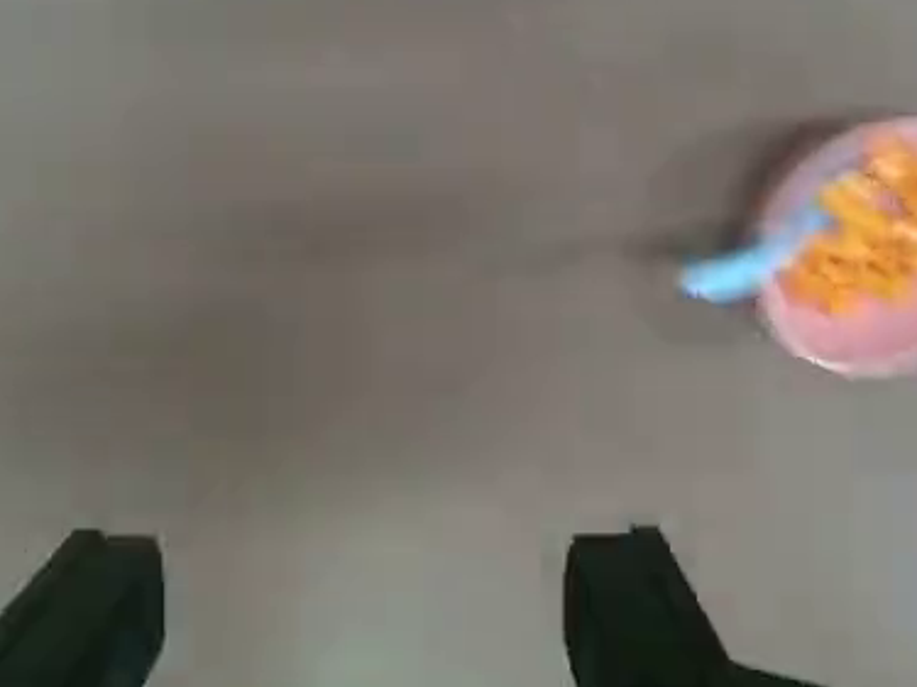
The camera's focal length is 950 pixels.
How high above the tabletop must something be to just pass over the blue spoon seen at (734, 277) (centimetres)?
Approximately 7 cm
